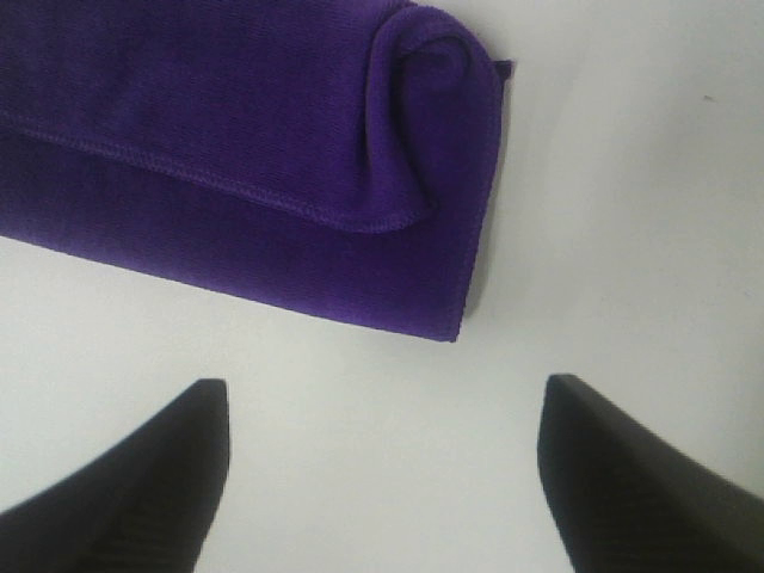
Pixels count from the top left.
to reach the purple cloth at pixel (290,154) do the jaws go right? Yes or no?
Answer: no
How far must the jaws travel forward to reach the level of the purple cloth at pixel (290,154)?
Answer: Something like 4.7 in.
